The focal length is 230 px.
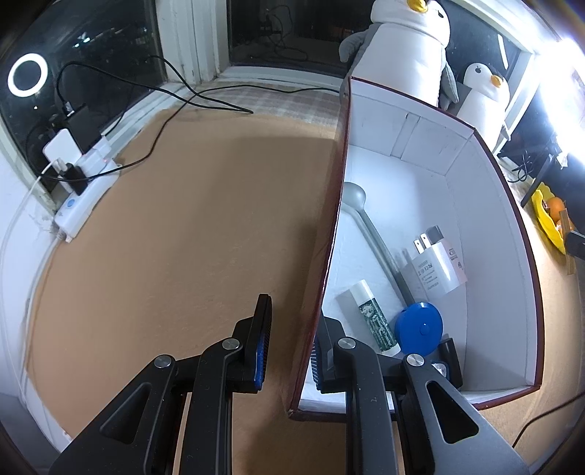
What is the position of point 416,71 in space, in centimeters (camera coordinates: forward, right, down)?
(22.0, 19.0, -25.5)

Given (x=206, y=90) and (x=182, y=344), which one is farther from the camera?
(x=206, y=90)

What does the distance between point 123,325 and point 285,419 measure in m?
0.17

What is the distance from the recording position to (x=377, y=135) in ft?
0.88

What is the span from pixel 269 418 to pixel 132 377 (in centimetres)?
12.5

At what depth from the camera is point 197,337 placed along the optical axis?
163 mm

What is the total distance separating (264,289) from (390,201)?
6.87 inches

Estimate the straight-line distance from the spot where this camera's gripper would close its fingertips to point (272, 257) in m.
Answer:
0.08

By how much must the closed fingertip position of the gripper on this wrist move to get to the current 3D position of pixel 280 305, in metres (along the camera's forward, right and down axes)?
(0.051, -0.007, 0.017)

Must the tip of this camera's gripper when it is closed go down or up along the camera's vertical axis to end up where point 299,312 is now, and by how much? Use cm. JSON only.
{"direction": "down", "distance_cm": 2.2}

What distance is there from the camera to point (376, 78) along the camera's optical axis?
260 mm

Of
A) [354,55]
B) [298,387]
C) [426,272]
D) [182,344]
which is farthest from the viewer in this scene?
[354,55]

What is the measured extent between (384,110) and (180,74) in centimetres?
44.6

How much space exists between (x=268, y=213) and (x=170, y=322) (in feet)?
0.46

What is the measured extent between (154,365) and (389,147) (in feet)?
1.11

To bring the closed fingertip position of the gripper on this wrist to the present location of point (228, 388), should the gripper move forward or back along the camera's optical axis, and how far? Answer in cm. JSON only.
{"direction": "back", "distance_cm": 6.6}

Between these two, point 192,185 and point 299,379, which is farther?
point 192,185

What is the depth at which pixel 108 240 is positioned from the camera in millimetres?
198

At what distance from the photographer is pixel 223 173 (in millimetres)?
250

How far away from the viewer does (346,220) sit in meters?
0.22

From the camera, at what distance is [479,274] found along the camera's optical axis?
0.577 feet

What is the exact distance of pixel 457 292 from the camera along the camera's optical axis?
191mm

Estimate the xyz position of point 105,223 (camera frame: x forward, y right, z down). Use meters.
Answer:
(0.209, -0.226, -0.025)

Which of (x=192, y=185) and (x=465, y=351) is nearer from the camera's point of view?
(x=465, y=351)

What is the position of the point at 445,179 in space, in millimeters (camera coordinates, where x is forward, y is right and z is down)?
(278, 244, -100)

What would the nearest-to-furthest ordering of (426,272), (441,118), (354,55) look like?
(426,272)
(441,118)
(354,55)

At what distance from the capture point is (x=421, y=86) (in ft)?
0.77
